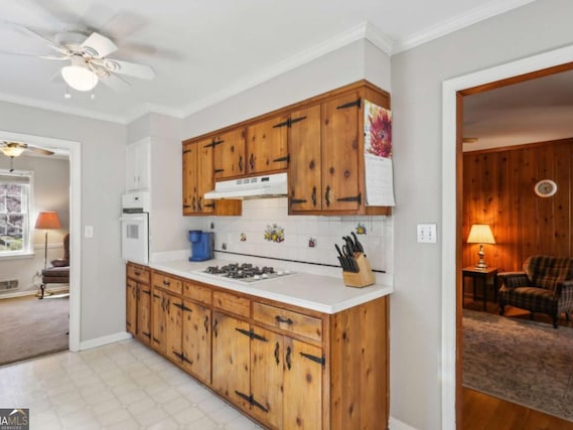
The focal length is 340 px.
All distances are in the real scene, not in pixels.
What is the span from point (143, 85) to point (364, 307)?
2.53m

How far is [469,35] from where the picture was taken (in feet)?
6.21

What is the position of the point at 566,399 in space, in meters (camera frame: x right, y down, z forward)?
(2.10, 1.38, 2.52)

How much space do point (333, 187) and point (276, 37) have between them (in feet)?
3.33

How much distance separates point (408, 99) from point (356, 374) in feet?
5.59

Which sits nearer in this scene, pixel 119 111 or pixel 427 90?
pixel 427 90

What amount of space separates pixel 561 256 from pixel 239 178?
4751 millimetres

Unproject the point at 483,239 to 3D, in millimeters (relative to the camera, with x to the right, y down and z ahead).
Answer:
(3029, 371, 5144)

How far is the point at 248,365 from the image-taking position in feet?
7.25

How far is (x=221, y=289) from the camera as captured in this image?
2.44m

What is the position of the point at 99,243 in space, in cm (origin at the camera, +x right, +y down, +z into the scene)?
(-202, 30, 362)

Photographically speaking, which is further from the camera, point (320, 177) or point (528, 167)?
point (528, 167)

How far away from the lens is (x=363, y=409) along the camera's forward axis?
196 centimetres

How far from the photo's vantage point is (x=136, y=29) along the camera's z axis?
2017 millimetres

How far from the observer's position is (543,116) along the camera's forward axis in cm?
371

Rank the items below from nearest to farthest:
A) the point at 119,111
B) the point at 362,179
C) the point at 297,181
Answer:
the point at 362,179
the point at 297,181
the point at 119,111

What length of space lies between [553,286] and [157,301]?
4.84m

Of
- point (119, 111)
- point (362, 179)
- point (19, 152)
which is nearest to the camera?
point (362, 179)

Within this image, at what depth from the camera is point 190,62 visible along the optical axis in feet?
8.13

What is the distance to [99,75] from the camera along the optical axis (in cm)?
220

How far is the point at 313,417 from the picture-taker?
1.81 meters

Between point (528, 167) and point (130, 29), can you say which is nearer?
point (130, 29)

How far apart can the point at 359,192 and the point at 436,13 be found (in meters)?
1.07
